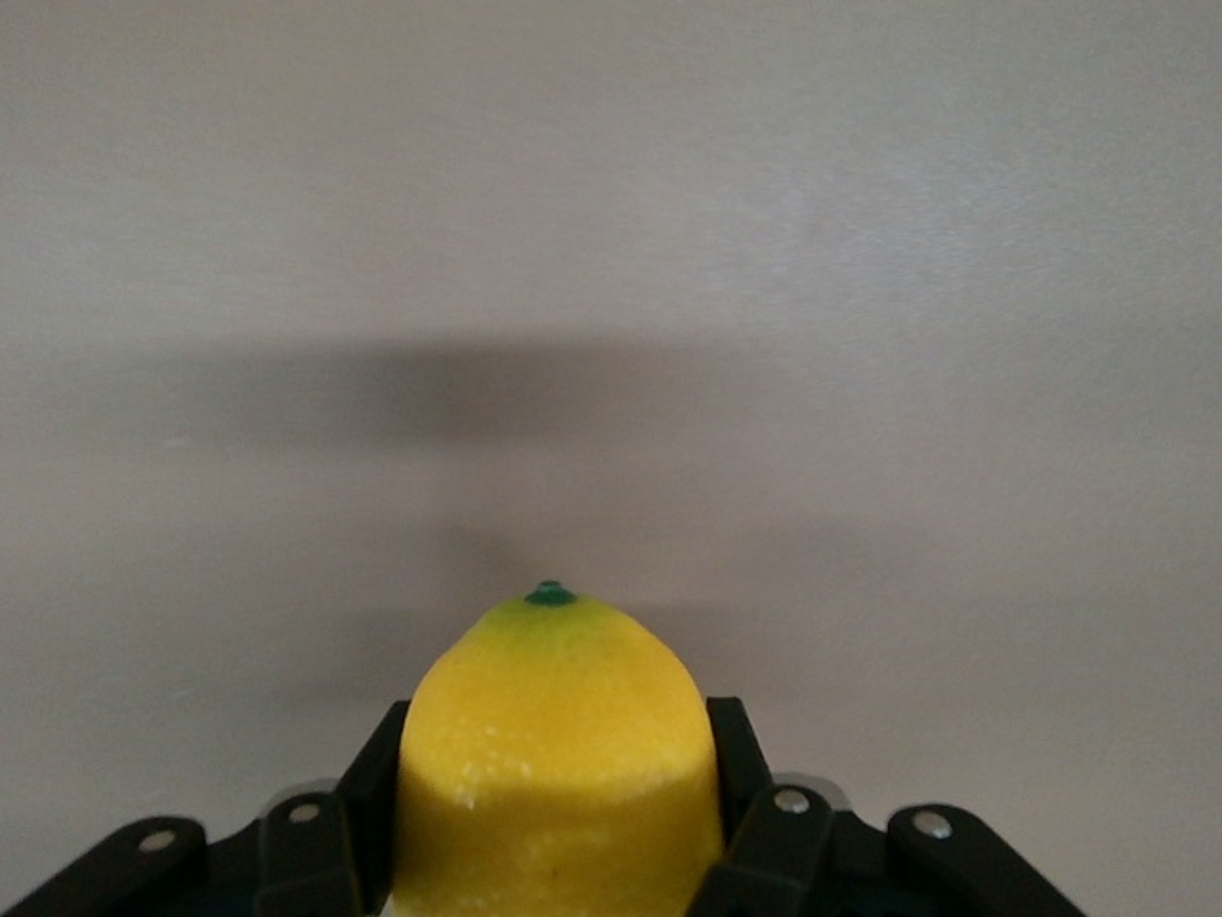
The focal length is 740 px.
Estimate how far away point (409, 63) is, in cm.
19.0
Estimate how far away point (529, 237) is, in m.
0.20
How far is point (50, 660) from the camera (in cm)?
23.4
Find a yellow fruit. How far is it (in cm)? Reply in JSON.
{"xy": [558, 765], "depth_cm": 11.2}
